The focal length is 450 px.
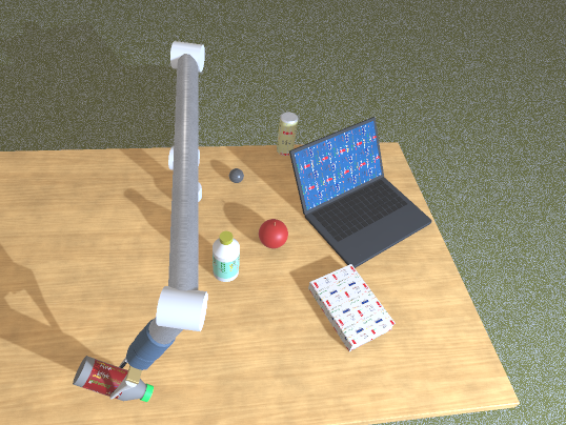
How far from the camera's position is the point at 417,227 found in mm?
1242

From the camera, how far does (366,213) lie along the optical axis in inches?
49.55

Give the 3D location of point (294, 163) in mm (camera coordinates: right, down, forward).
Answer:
(29, -129, 1175)

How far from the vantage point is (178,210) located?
0.772 meters

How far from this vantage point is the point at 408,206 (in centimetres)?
129.0

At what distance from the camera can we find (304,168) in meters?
1.196

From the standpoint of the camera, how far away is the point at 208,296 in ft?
3.461

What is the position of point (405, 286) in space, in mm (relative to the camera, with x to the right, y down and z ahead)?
(305, 183, 1129)

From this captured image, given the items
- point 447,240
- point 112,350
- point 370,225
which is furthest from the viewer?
point 447,240

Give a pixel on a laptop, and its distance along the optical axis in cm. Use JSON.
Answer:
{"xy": [352, 194], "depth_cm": 129.9}

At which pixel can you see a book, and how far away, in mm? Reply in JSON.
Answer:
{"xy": [350, 307], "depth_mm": 1041}

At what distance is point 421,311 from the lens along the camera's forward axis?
1087mm

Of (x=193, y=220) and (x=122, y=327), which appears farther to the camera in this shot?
(x=122, y=327)

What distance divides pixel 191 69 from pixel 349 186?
0.562 m

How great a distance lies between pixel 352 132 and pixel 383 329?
0.546m

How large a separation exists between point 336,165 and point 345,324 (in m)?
0.450

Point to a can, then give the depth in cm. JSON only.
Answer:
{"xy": [286, 133], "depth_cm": 132.1}

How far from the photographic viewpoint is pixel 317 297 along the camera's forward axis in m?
1.065

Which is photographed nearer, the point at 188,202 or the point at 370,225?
the point at 188,202

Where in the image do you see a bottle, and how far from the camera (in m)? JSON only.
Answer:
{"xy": [108, 380], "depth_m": 0.799}

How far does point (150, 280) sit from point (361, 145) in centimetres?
68.1
